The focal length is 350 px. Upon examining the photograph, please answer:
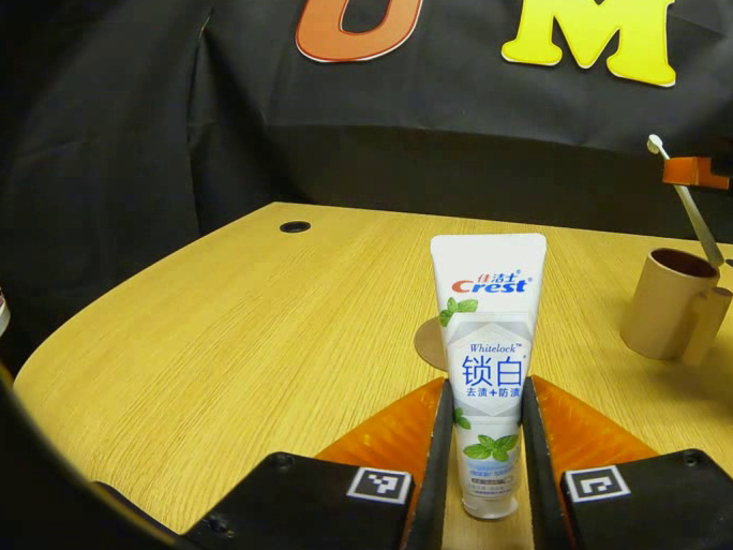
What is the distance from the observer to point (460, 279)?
0.376 ft

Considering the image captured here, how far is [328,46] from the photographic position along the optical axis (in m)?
0.53

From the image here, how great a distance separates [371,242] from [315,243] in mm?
82

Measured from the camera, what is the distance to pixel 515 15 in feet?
1.32

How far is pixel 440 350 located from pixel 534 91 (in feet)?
1.68

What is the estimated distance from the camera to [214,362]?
27.4 centimetres

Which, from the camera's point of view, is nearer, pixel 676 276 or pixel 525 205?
pixel 676 276

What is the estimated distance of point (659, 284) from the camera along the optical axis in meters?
0.20

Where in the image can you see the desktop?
(237, 333)

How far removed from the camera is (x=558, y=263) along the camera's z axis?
16.35 inches

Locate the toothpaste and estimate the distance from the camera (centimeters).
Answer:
(487, 355), 11.7 centimeters

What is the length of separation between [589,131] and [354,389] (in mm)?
583

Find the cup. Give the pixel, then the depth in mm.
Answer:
(674,305), 188 mm

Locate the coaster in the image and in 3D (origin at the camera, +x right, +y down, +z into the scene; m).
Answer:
(429,344), at (0.051, 0.069, 0.288)

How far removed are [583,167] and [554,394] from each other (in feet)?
1.81

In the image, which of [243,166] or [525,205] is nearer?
[525,205]

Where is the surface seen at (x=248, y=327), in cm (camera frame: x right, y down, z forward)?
(-11.9, 5.8, 32.0)

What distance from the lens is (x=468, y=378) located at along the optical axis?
0.12 m

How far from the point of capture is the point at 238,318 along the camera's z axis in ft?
1.09

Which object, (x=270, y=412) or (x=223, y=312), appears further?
(x=223, y=312)

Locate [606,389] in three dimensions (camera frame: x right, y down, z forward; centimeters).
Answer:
(17.4, 10.9, 20.5)
